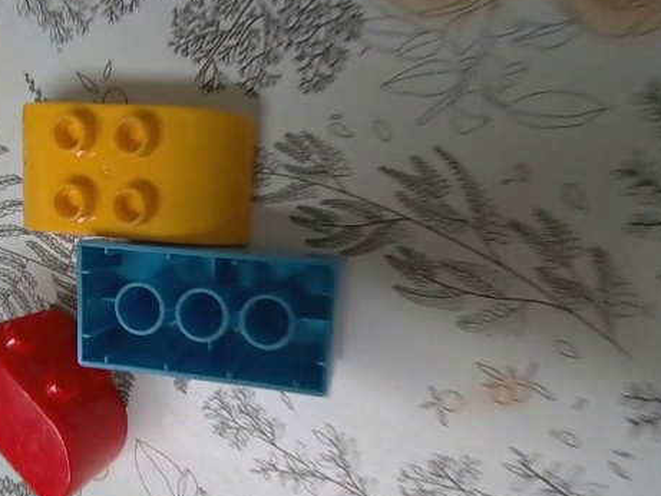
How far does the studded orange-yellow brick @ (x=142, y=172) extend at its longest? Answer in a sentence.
Based on the photo, the length of the studded orange-yellow brick @ (x=142, y=172) is estimated at 5.8 cm.

